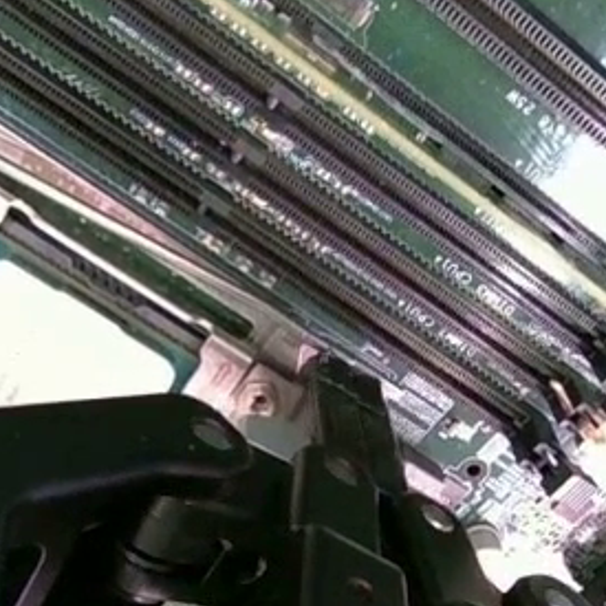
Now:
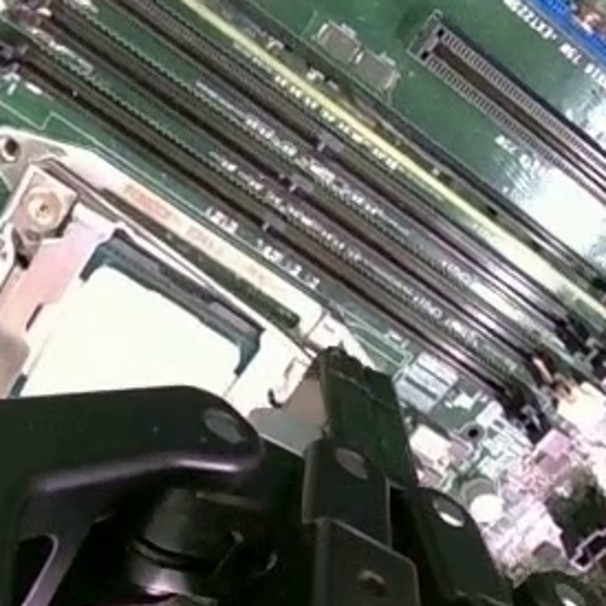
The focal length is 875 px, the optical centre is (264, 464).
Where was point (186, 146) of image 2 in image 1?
[99, 103]
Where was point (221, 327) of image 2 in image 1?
[152, 336]
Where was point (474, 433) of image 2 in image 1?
[475, 470]
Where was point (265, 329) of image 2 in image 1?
[207, 339]
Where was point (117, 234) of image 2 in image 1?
[14, 217]
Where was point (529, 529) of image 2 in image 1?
hidden
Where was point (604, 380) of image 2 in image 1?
out of view
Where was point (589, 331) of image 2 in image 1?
out of view
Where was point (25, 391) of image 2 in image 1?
out of view
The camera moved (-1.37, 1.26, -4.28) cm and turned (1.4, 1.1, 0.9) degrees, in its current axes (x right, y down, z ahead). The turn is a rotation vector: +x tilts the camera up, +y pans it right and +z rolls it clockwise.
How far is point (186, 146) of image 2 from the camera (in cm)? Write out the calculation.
In image 1: (99, 103)
Lens distortion: small
Without the rotation = (99, 103) rotated by (-1.4, -1.1, -0.9) degrees = (78, 129)
Disparity in x = 78 - 186 = -108 px
Pixels from centre = 78 - 264 = -186 px
Depth = (focal length · move right - pixels from centre · move ahead) / disparity = (875 · (-1.37) - (-186) · (-4.28)) / (-108) = (-1198.75 - 796.08) / (-108) = -1994.83 / (-108) = 18.5 cm
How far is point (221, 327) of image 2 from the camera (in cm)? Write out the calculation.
In image 1: (152, 336)
Lens distortion: small
Without the rotation = (152, 336) rotated by (-1.4, -1.1, -0.9) degrees = (133, 359)
Disparity in x = 133 - 221 = -88 px
Pixels from centre = 133 - 264 = -131 px
Depth = (focal length · move right - pixels from centre · move ahead) / disparity = (875 · (-1.37) - (-131) · (-4.28)) / (-88) = (-1198.75 - 560.68) / (-88) = -1759.43 / (-88) = 20.0 cm
